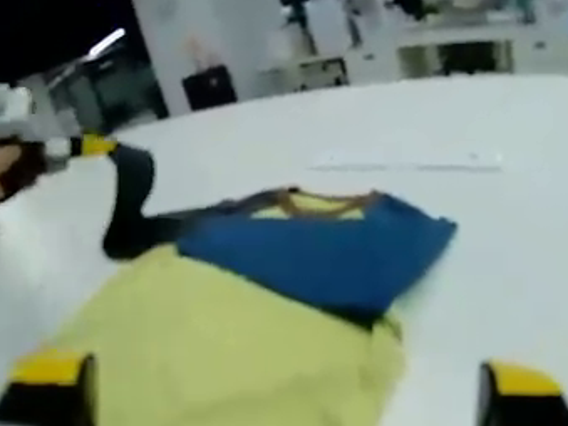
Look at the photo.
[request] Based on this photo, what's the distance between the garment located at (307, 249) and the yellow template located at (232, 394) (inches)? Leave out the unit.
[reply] 6.8
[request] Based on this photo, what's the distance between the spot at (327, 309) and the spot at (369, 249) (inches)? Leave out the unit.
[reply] 3.2
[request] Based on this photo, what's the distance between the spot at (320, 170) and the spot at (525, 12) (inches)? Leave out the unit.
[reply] 224.9
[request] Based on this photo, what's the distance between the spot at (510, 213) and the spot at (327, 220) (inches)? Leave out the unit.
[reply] 8.2
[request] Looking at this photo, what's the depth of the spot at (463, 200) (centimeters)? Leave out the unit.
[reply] 36.8
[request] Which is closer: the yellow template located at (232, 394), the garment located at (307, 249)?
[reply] yellow template
